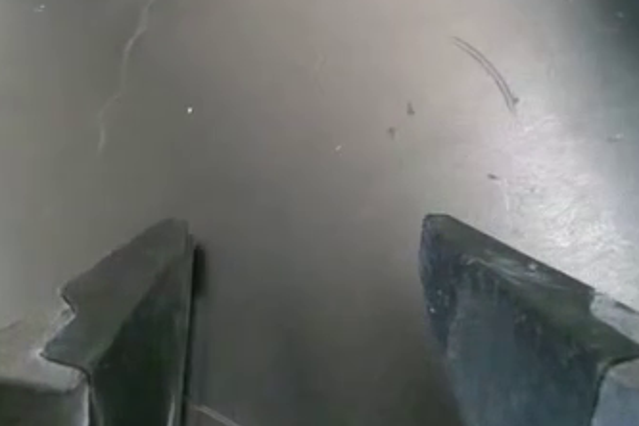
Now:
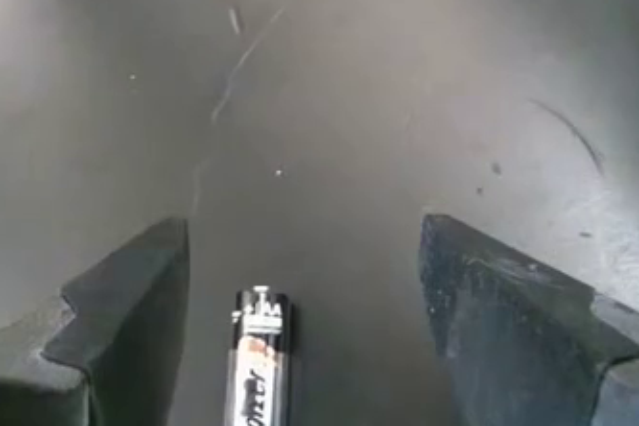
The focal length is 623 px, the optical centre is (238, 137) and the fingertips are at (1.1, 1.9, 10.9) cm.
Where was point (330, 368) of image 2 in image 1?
[236, 311]
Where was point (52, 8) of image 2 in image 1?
out of view
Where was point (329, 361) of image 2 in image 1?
[233, 305]
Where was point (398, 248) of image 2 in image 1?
[309, 190]
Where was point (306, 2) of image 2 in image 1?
out of view
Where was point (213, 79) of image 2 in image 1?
[127, 11]
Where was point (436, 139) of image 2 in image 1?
[352, 78]
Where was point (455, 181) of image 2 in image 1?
[368, 121]
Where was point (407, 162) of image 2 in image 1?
[322, 102]
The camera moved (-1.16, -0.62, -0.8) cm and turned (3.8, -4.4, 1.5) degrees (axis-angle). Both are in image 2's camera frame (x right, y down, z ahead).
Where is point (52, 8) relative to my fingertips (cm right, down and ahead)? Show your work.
Same point in image 1: out of view, so can't triangulate
Depth ≈ 22.9 cm
Right of the camera = (x - centre x) · depth / focal length = (52 - 238) · 22.9 / 623 = -6.8 cm
Down from the camera = (y - centre y) · depth / focal length = (8 - 137) · 22.9 / 623 = -4.7 cm
Offset = (right, down, depth) - fingertips = (-6.8, -4.7, 22.9) - (1.1, 1.9, 10.9) = (-7.9, -6.6, 12.0) cm
If I closed now, would that point be between the fingertips? no
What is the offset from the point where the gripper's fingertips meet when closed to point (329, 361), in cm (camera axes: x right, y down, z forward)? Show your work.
Same point in image 1: (233, 305)
Lens distortion: small
With the camera's turn undone = (233, 305) rotated by (-3.8, 4.4, -1.5) degrees = (286, 350)
Shift in x = 286 - 329 = -43 px
Pixels from centre = 286 - 238 = 48 px
Depth = (focal length · move right - pixels from centre · move ahead) / shift = (623 · (-1.16) - 48 · (-0.8)) / (-43) = (-722.68 - (-38.4)) / (-43) = -684.28 / (-43) = 15.9 cm
Right of the camera = (x - centre x) · depth / focal length = (329 - 238) · 15.9 / 623 = 2.3 cm
Down from the camera = (y - centre y) · depth / focal length = (361 - 137) · 15.9 / 623 = 5.7 cm
Offset = (right, down, depth) - fingertips = (2.3, 5.7, 15.9) - (1.1, 1.9, 10.9) = (1.2, 3.8, 5.0) cm
If I closed now, would that point be between the fingertips? no
